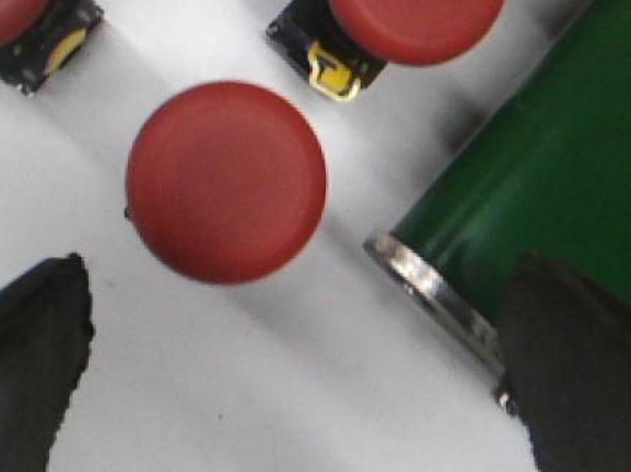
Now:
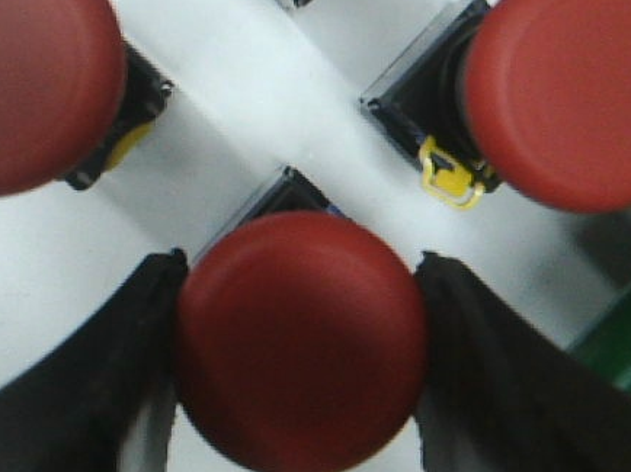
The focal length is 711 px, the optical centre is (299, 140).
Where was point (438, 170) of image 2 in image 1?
[323, 70]
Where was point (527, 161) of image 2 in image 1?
[371, 22]
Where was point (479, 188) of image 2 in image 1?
[356, 82]
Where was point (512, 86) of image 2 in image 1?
out of view
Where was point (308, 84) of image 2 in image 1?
[221, 19]
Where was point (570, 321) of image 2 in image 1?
hidden
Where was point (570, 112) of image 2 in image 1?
out of view
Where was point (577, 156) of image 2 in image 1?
[408, 16]
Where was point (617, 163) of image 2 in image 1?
[438, 21]
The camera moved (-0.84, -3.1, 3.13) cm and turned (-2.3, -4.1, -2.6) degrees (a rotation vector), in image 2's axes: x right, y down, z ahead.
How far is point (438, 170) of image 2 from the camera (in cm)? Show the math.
Same point in image 1: (323, 70)
Lens distortion: small
Corrected for the turn = (323, 70) rotated by (2.3, 4.1, 2.6) degrees = (378, 43)
Parallax in y = 43 - 170 = -127 px
Pixels from centre = 43 - 140 = -97 px
Depth = (focal length × move down - pixels from centre × move ahead) / parallax = (711 × (-3.1) - (-97) × 3.13) / (-127) = (-2204.1 - (-303.61)) / (-127) = -1900.49 / (-127) = 15.0 cm
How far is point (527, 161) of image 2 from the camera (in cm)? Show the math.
Same point in image 1: (371, 22)
Lens distortion: small
Corrected for the turn = (371, 22) rotated by (2.3, 4.1, 2.6) degrees = (430, -4)
Parallax in y = -4 - 161 = -165 px
Pixels from centre = -4 - 140 = -144 px
Depth = (focal length × move down - pixels from centre × move ahead) / parallax = (711 × (-3.1) - (-144) × 3.13) / (-165) = (-2204.1 - (-450.72)) / (-165) = -1753.38 / (-165) = 10.6 cm
